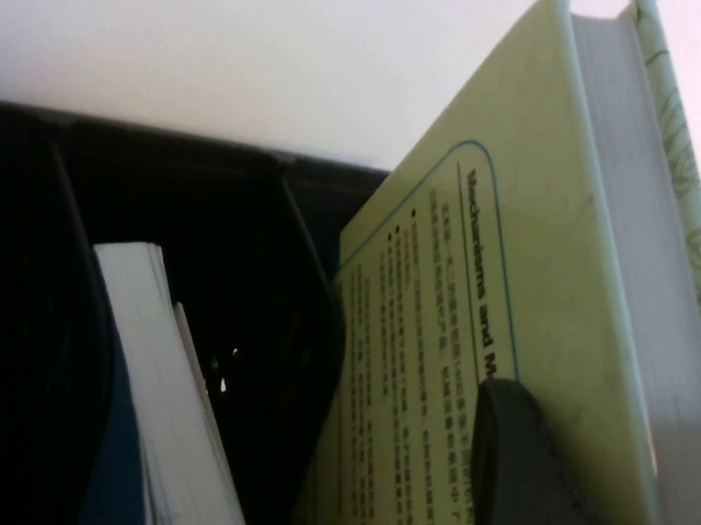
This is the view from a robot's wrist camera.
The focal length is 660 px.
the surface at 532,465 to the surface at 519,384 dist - 30 mm.
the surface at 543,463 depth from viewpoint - 85 mm.
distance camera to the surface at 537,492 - 78 mm.
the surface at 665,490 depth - 88 mm.
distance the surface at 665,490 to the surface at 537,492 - 23 mm.
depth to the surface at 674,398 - 94 mm.
